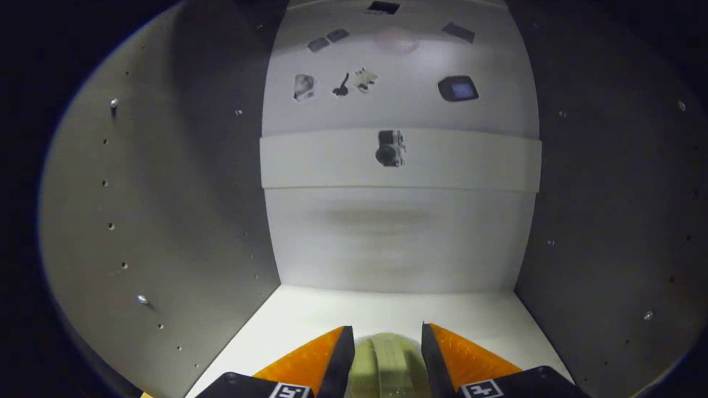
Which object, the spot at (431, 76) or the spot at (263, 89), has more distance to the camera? spot at (263, 89)
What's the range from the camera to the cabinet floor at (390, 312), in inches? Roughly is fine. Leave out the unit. 10
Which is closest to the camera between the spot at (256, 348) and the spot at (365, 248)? spot at (256, 348)
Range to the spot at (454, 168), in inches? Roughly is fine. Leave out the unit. 10
